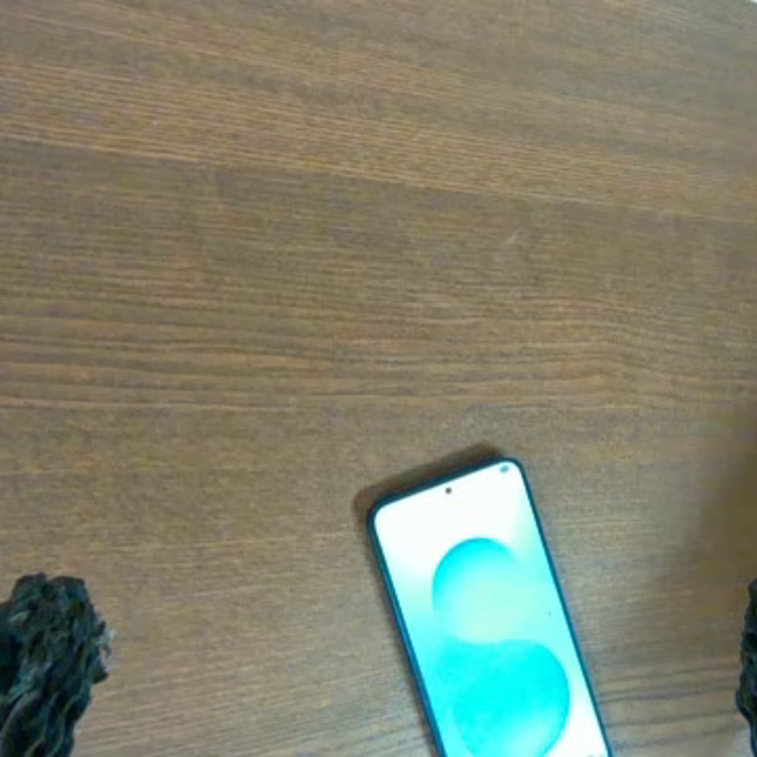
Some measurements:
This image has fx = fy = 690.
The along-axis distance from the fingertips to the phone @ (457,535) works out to 16.7 cm.
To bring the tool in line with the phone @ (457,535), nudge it right.
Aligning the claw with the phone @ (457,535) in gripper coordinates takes 1.1 cm right and 11.9 cm down.
